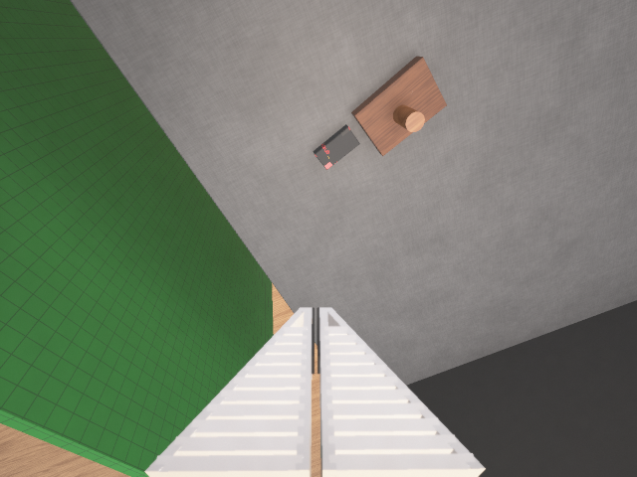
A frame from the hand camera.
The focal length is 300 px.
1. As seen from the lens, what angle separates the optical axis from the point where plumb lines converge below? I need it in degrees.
35°.
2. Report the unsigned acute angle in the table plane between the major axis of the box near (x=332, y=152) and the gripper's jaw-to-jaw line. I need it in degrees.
38°.
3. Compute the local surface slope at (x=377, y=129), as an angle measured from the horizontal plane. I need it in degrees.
0°.
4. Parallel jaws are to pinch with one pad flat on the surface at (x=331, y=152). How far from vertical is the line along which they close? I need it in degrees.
0°.
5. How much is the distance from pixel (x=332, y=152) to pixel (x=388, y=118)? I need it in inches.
3in.
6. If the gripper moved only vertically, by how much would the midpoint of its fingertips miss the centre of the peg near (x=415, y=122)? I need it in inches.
6in.
